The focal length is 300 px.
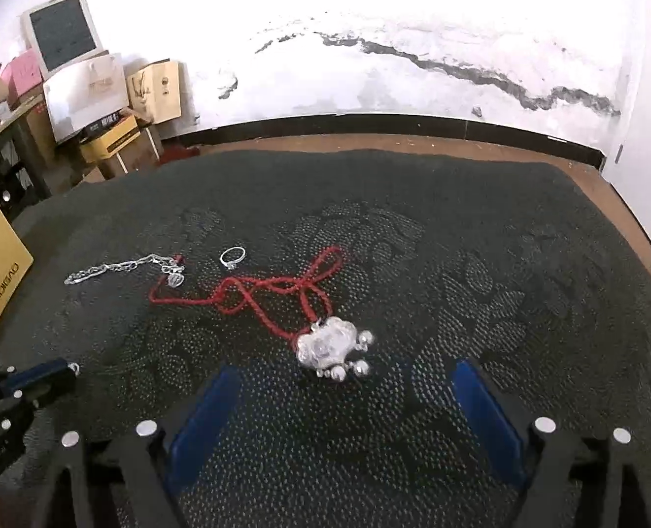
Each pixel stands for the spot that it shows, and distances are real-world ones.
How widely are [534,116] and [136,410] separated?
5.395 ft

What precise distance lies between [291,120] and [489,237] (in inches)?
56.48

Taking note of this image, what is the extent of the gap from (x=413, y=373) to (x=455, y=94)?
1.40 metres

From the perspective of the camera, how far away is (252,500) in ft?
0.33

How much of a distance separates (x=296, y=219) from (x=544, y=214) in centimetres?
20.8

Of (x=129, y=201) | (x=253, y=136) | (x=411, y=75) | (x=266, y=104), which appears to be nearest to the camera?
(x=129, y=201)

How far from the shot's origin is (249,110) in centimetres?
140.7

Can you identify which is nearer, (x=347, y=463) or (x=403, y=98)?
(x=347, y=463)

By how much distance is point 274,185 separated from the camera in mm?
268

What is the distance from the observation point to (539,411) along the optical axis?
0.353 feet

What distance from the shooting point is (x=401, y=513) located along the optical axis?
0.298 feet

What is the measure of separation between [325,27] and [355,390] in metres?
1.43

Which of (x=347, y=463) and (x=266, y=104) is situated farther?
(x=266, y=104)

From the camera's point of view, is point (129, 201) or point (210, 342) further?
point (129, 201)

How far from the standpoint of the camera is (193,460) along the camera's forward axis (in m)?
0.07

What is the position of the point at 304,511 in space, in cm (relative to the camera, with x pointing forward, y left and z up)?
(9.7, 1.1, -10.5)

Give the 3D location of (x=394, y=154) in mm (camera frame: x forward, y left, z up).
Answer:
(288, -69, 112)

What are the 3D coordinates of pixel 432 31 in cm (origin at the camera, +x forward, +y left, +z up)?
(94.4, -42.8, 100.9)

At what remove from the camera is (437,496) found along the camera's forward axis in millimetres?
93

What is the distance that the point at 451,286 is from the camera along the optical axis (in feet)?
0.55

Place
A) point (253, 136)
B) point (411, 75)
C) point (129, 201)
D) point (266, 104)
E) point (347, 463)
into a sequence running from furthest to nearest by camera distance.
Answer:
1. point (253, 136)
2. point (266, 104)
3. point (411, 75)
4. point (129, 201)
5. point (347, 463)

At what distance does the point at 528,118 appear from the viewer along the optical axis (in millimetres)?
1083

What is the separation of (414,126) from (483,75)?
0.44 m
